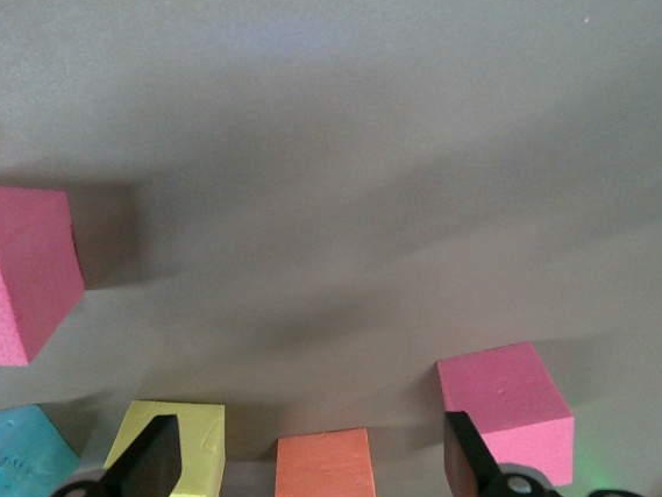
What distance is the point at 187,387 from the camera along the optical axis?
0.949 feet

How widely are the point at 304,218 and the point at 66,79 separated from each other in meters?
0.123

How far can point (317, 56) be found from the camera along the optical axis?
198mm

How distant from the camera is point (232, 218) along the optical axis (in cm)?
23.4

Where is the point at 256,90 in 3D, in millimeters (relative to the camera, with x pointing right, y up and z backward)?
(-33, 71, -204)

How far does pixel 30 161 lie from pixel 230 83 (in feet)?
0.345

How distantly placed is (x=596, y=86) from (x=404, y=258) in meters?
0.124

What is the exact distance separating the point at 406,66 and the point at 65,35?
146 mm

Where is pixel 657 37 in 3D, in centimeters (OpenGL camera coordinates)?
(14.6, 9.4, -19.6)

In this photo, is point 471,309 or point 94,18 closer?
point 94,18

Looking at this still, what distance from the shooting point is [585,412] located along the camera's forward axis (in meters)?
0.313

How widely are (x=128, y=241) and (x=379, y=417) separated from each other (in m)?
0.197

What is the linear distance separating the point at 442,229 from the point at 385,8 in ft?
0.362

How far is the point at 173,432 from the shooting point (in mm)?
142

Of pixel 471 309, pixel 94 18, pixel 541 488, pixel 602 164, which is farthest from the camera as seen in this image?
pixel 471 309

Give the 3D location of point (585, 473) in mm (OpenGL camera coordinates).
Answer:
(202, -178, -346)

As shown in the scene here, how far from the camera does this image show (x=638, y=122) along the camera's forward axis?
0.703ft

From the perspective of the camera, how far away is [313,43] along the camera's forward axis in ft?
0.641

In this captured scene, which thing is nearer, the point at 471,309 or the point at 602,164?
the point at 602,164

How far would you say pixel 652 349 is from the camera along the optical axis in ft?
0.937

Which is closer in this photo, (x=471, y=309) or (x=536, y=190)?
(x=536, y=190)

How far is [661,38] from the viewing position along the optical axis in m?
0.197

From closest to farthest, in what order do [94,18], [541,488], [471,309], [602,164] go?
[541,488], [94,18], [602,164], [471,309]
